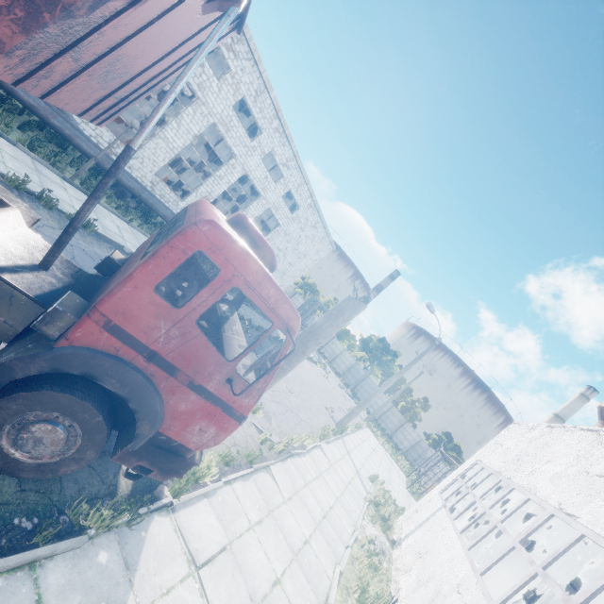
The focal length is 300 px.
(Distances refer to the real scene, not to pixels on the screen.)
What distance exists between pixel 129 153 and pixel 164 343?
239cm

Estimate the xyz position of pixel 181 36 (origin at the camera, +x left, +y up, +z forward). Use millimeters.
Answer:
(1490, 3290, 3740)

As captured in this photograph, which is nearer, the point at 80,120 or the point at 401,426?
the point at 80,120

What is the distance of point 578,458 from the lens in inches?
322

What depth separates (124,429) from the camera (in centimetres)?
399

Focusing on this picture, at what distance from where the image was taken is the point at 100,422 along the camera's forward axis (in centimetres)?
350

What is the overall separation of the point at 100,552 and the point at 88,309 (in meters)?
3.02

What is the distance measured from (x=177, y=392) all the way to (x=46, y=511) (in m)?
2.05

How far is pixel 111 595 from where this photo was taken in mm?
3471

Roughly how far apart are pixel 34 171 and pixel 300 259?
2815cm

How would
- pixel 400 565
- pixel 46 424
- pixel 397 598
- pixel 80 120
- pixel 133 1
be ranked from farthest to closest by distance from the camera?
1. pixel 80 120
2. pixel 400 565
3. pixel 397 598
4. pixel 46 424
5. pixel 133 1

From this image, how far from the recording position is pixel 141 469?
3883 millimetres

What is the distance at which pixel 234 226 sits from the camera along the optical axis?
163 inches

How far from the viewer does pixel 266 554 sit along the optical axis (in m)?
6.05

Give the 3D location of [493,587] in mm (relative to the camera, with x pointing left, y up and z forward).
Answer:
(-8568, -12799, 13539)

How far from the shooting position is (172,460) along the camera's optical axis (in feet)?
12.8

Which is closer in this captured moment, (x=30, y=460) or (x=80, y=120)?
(x=30, y=460)

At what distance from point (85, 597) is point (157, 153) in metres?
20.9

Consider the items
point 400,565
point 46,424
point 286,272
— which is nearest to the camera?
point 46,424

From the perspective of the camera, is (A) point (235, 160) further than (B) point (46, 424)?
Yes

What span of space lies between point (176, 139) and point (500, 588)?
28544 mm

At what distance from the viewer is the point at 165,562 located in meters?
4.25

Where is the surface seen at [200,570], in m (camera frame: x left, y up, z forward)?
(1.53, -4.04, 4.54)
